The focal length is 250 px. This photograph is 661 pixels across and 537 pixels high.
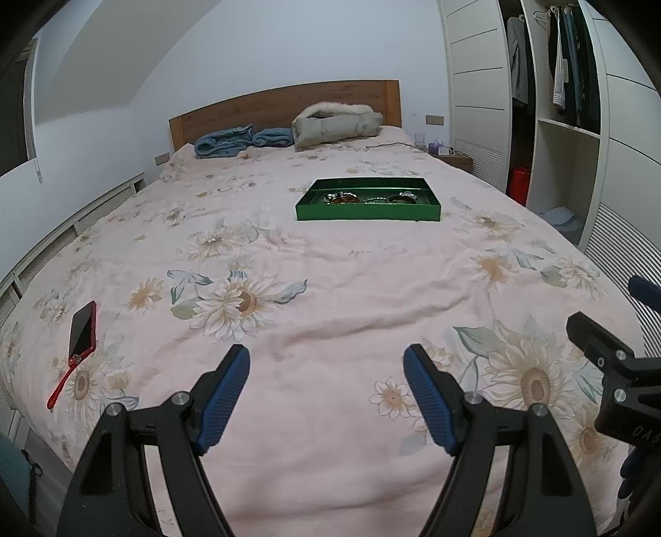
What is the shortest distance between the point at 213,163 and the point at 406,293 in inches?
61.10

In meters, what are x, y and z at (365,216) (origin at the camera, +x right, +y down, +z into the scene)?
(0.076, -0.125, 0.496)

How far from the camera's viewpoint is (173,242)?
515 millimetres

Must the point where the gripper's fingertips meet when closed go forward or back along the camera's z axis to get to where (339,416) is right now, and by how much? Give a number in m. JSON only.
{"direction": "forward", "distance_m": 0.065}

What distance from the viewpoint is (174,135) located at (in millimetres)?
1609

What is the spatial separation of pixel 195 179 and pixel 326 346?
1.324 m

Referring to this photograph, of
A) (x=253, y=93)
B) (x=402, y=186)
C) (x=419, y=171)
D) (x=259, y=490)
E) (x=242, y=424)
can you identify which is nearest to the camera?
(x=259, y=490)

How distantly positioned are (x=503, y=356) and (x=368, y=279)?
0.662 ft

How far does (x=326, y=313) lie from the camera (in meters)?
0.295

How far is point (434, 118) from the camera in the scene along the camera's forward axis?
168.6cm

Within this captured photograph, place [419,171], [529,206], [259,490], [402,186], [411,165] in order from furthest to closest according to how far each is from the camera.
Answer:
[529,206] → [411,165] → [419,171] → [402,186] → [259,490]

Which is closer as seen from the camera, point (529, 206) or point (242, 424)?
point (242, 424)

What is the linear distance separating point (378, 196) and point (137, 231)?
29.49 inches

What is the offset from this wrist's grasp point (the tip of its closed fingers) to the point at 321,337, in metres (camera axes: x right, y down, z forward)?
(-0.006, 0.029, 0.138)

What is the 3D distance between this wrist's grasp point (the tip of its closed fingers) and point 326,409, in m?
0.108

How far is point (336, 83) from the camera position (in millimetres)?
1494

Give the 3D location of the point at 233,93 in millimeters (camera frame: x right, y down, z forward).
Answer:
(-732, -1448, 1494)

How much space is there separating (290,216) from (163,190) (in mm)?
1070

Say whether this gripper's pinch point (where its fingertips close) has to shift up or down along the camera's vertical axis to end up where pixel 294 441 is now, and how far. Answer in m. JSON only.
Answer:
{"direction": "down", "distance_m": 0.102}

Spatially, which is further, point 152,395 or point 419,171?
point 419,171

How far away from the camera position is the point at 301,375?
0.234 meters

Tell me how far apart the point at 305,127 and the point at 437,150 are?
0.968 m

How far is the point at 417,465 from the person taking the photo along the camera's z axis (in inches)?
5.88

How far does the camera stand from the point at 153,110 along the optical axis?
1.451 meters

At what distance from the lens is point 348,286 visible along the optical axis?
33.3 centimetres

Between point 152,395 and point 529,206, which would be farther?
point 529,206

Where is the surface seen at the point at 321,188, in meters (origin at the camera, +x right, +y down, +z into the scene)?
(-0.016, -0.257, 0.692)
